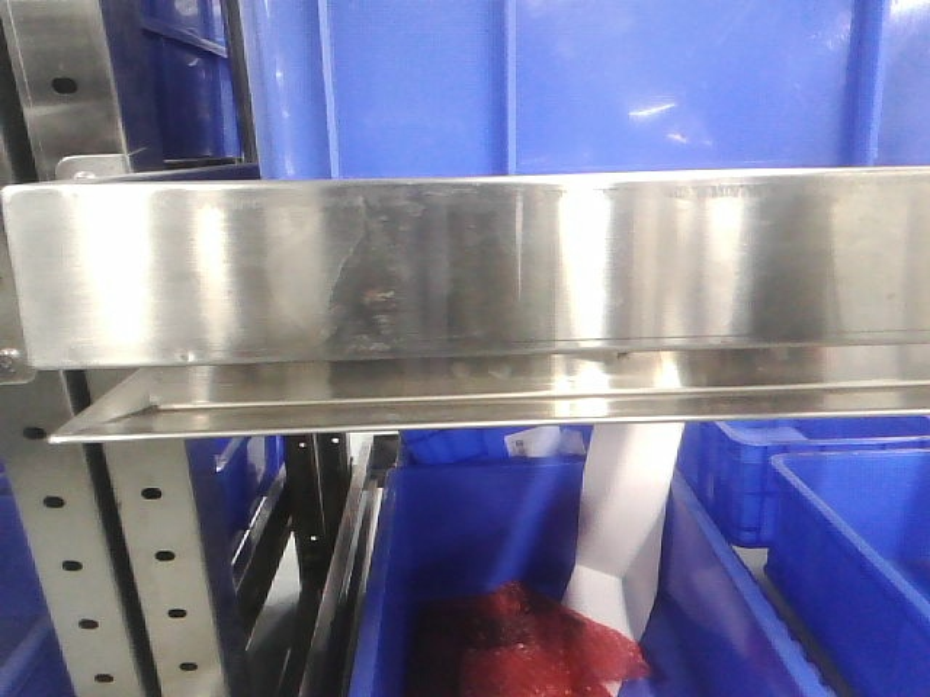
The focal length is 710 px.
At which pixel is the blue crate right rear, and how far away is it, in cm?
(731, 463), 101.3 cm
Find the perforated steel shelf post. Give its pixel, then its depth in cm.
(121, 545), 46.0 cm
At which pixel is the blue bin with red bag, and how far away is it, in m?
(439, 527), 0.907 m
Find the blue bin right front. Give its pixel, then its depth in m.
(847, 562), 0.761 m
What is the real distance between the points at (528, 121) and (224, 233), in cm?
12.2
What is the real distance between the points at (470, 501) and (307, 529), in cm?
49.8
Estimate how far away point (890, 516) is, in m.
0.949
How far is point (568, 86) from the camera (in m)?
0.272
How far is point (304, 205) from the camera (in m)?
0.264
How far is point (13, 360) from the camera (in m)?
0.406
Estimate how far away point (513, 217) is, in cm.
26.9
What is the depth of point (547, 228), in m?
0.270
